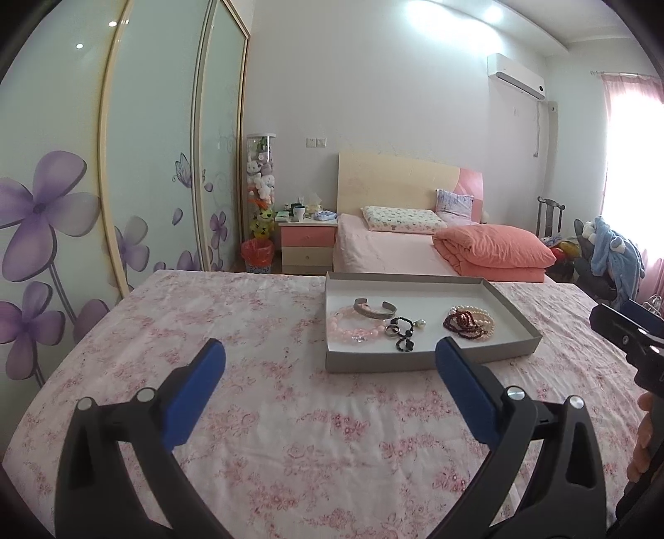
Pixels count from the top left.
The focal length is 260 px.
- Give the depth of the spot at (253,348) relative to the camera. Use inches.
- Its depth is about 12.1 in.
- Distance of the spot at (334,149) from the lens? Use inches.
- 81.3 in, roughly.
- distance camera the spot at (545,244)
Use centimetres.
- It's 178.4 cm away.
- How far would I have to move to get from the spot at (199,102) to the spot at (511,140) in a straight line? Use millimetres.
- I'd say 2949 mm.
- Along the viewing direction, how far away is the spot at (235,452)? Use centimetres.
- Roughly 17.2 cm.
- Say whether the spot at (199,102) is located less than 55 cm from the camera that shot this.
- no
